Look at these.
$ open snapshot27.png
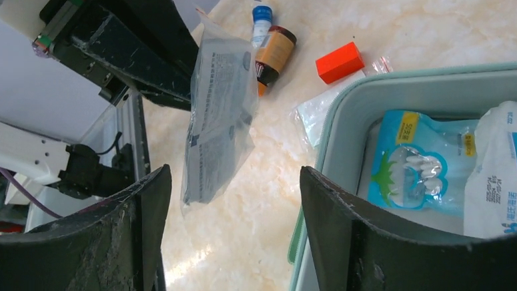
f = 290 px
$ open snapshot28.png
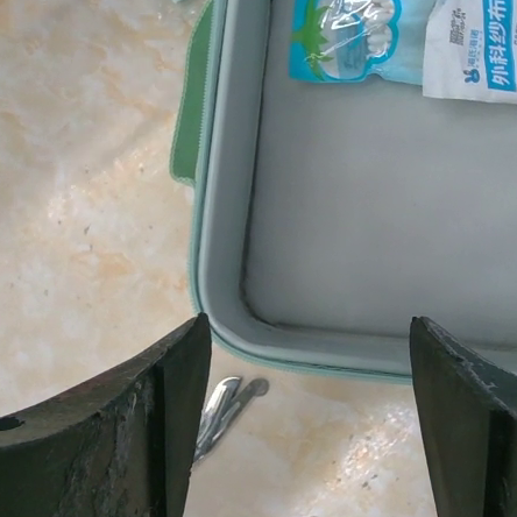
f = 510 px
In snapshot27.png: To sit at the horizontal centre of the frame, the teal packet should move left.
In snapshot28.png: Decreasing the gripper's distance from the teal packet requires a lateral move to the right.
